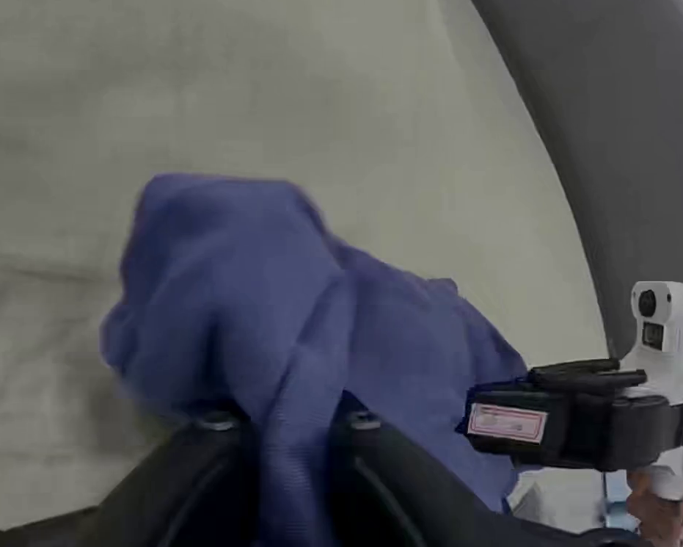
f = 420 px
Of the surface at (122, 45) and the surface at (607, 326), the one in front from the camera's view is the surface at (122, 45).
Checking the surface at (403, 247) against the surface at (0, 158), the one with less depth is the surface at (0, 158).
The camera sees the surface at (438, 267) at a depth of 308 mm.
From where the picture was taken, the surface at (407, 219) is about 294 mm away.
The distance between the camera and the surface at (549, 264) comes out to 574 mm.
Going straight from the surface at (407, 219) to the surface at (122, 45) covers 214 mm.
